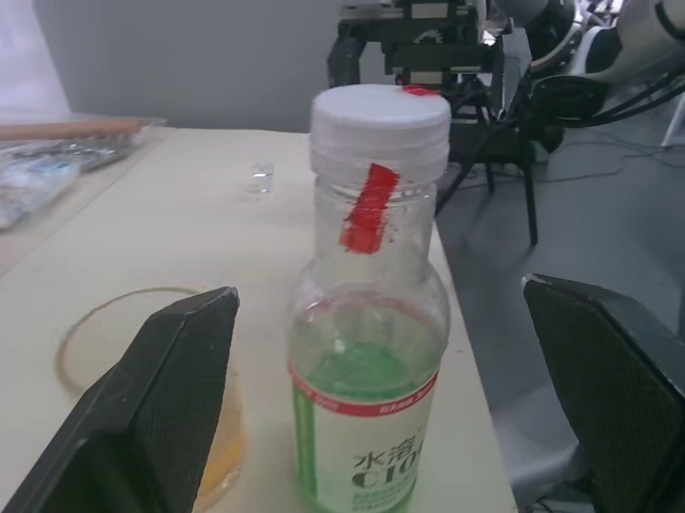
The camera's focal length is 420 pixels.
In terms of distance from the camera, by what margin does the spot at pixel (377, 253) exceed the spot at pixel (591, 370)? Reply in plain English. By about 52 millimeters.
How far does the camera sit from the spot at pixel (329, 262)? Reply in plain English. Estimated at 134 millimeters.
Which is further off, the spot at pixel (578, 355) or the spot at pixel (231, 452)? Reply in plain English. That's the spot at pixel (231, 452).
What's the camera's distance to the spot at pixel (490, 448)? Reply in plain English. Its depth is about 232 millimeters.
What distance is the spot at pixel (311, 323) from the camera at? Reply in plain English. Close to 139 millimeters.
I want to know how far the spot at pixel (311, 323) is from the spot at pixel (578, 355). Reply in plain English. Straight line: 82 millimeters.
